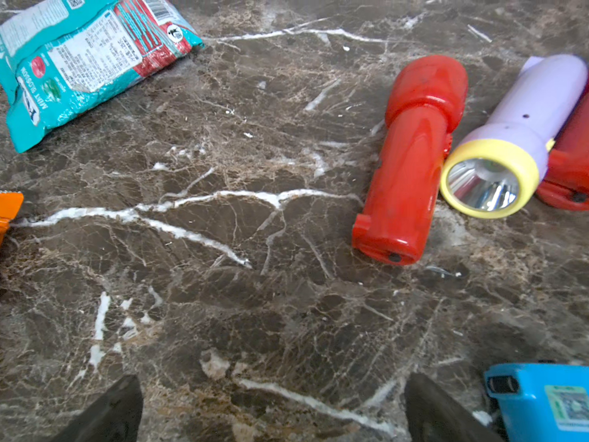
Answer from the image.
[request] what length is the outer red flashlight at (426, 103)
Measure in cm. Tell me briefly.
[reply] I make the outer red flashlight at (426, 103) about 12.4 cm.
